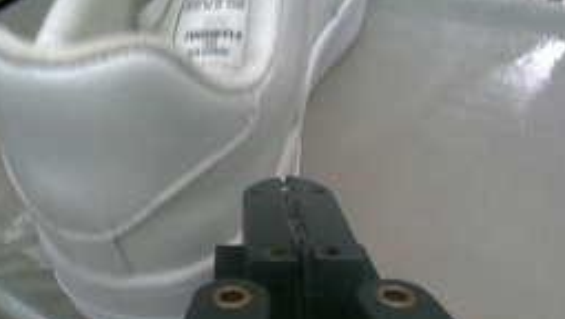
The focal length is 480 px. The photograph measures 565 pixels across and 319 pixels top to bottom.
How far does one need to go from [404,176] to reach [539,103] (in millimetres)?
73

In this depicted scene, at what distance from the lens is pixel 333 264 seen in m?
0.08

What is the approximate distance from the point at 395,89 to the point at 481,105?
0.04 metres

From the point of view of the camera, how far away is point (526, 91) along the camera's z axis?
0.732 feet

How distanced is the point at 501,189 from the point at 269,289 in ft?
0.44

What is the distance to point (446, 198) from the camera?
7.25 inches

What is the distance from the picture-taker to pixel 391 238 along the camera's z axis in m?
0.17

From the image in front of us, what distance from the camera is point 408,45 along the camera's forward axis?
25.4 cm

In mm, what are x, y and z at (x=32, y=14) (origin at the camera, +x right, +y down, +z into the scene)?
(-169, -98, 316)

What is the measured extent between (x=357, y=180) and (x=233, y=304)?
0.427 ft

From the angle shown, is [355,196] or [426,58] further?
[426,58]

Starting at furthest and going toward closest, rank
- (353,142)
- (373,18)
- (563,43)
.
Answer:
(373,18) > (563,43) > (353,142)

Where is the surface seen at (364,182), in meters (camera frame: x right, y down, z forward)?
(0.032, 0.009, 0.193)

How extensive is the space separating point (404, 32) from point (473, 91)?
0.06m

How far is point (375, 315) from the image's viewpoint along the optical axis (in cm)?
6.7

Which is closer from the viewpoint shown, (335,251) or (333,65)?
(335,251)

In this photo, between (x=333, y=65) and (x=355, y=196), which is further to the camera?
(x=333, y=65)

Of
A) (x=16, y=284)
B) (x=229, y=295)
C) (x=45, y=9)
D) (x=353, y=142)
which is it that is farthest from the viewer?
(x=45, y=9)

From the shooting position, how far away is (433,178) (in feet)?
0.63

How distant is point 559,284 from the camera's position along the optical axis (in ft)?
0.51

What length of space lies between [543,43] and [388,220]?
135 millimetres

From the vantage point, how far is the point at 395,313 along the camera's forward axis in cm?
6.8

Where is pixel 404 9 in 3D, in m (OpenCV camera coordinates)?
(0.066, -0.081, 0.276)
